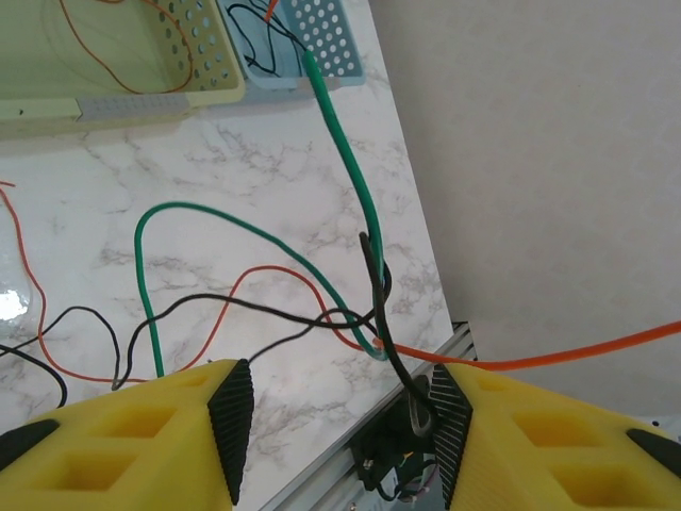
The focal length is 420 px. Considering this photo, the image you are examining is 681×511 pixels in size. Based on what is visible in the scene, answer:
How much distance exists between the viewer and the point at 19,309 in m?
0.274

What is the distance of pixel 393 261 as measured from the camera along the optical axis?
646 millimetres

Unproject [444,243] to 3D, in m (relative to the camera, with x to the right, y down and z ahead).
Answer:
(0.208, -0.023, 0.818)

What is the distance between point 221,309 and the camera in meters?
0.394

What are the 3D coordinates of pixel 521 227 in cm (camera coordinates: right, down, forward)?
(32.3, -4.8, 72.7)

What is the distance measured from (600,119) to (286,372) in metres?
0.595

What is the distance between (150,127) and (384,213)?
376mm

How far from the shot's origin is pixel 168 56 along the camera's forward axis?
1.253 ft

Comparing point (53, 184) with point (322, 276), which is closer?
point (53, 184)

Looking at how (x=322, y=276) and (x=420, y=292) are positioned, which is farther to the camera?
(x=420, y=292)

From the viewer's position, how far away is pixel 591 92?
0.630 meters

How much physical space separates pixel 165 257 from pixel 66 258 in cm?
7.6

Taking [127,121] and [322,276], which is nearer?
[127,121]

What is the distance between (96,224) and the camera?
32.0cm

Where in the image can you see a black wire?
(388, 341)

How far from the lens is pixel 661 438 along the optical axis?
0.063 metres

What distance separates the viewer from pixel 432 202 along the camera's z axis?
2.679 feet

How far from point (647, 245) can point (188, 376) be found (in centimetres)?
73.9
